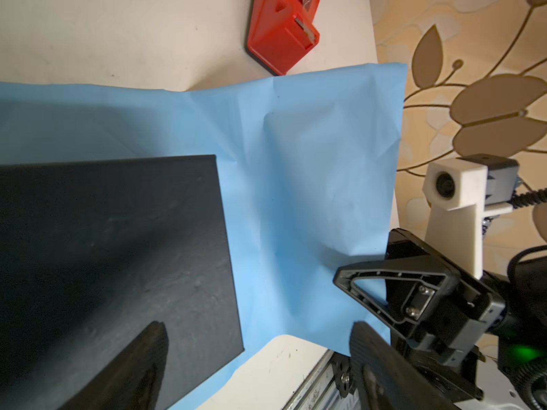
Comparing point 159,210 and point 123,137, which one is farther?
point 123,137

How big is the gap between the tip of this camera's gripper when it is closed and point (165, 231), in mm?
72

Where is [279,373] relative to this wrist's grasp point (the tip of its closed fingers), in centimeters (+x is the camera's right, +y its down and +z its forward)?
(1.2, 14.6, 19.2)

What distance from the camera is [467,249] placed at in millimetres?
185

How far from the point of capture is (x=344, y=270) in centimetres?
18.4

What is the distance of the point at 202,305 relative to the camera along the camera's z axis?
13.9 centimetres

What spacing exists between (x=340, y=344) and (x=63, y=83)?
30.4cm

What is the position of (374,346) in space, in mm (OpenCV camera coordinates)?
(33, 44, 78)

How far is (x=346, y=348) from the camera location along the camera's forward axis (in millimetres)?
223

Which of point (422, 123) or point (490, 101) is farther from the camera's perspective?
point (422, 123)

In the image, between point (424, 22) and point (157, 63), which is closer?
point (157, 63)

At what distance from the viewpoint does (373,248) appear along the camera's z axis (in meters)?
0.19

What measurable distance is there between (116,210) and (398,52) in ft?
2.18

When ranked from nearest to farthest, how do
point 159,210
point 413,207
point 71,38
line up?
1. point 159,210
2. point 71,38
3. point 413,207

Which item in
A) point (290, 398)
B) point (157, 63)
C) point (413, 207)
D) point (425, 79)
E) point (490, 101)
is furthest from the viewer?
point (413, 207)

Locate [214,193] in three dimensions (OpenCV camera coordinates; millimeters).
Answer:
(-38, -7, 146)

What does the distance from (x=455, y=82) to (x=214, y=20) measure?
0.52 metres

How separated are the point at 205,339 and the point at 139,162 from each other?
0.345 ft

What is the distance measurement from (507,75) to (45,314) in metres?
0.70

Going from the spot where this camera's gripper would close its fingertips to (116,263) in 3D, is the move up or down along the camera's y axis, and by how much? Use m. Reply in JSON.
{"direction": "up", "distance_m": 0.024}

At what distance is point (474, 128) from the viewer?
0.50 meters

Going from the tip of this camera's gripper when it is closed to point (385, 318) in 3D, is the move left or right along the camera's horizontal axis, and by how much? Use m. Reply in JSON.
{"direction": "right", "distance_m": 0.096}

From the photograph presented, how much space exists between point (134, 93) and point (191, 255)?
0.14m

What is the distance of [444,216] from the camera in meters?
0.20

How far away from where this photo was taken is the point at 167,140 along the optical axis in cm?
19.7

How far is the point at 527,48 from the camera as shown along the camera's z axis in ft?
1.41

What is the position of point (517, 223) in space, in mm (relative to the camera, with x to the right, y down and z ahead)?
(500, 35, 498)
